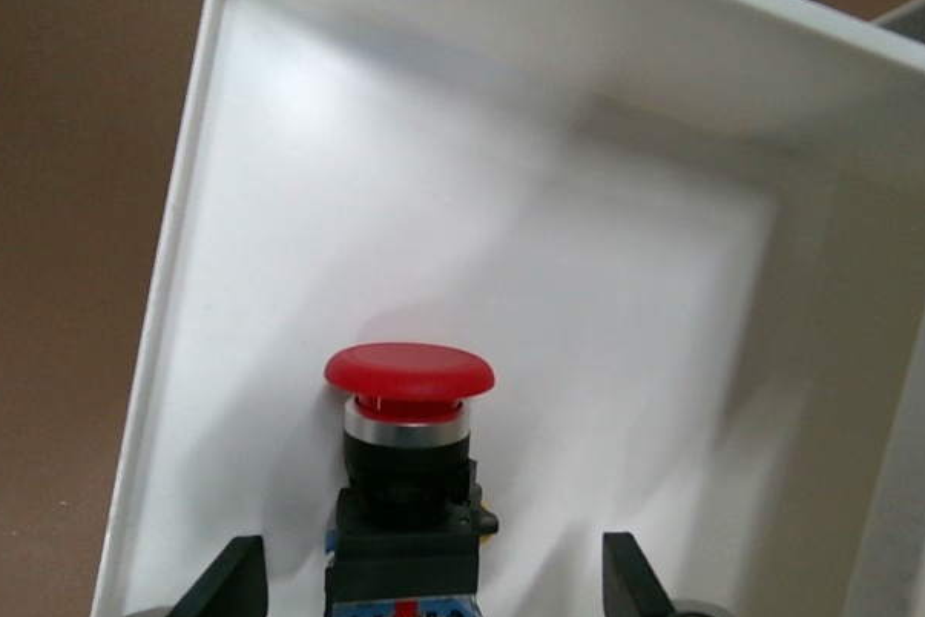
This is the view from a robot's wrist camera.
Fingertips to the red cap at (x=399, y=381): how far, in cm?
6.1
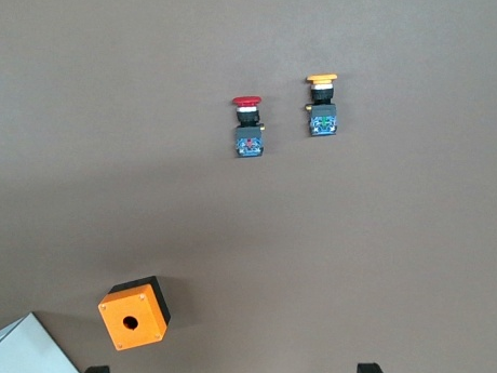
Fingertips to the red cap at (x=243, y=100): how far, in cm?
43.3
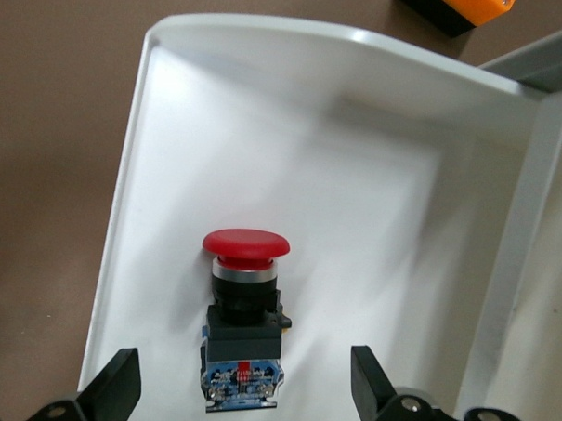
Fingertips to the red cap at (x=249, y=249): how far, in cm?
5.1
